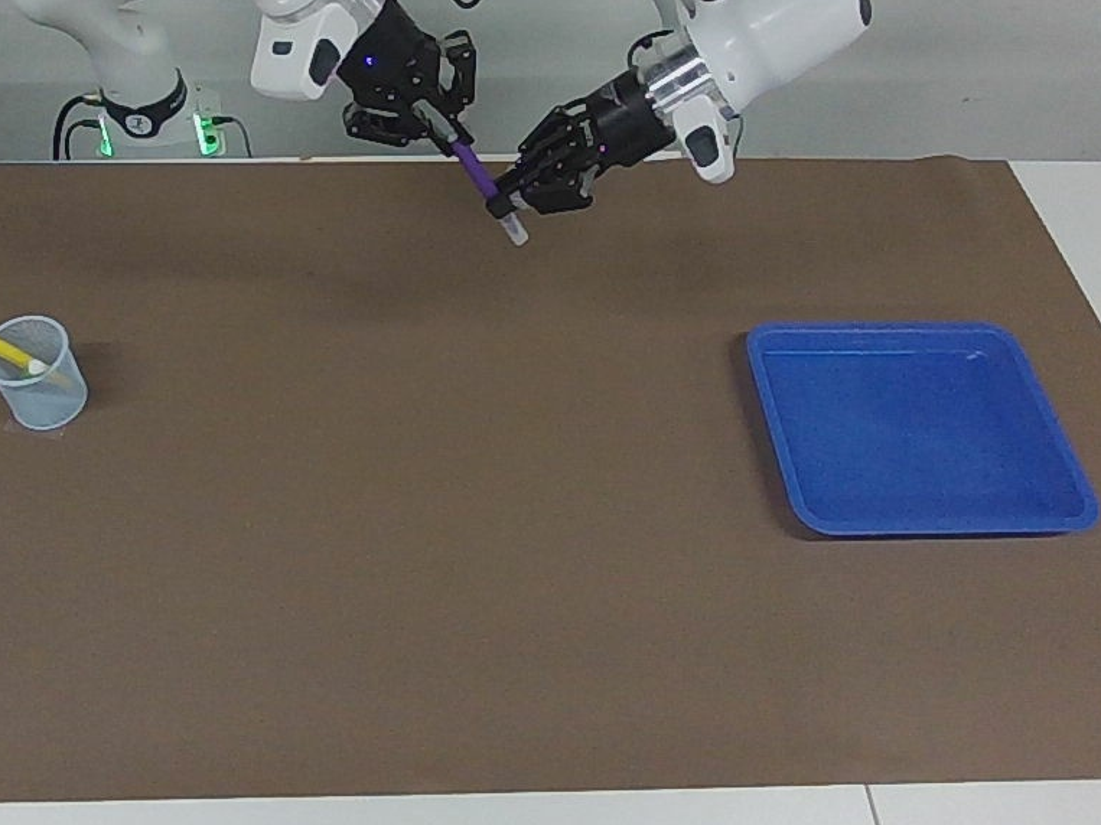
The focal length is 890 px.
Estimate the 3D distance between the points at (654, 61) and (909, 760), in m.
0.668
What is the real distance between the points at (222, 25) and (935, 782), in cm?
165.6
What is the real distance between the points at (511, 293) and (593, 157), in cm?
36.2
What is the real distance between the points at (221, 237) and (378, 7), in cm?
56.6
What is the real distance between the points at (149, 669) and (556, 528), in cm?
42.6
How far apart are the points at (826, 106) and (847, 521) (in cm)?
139.2
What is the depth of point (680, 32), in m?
0.730
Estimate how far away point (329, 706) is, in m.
0.827
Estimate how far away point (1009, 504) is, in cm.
95.5
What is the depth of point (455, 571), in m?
0.905
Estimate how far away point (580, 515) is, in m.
0.944
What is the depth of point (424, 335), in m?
1.073
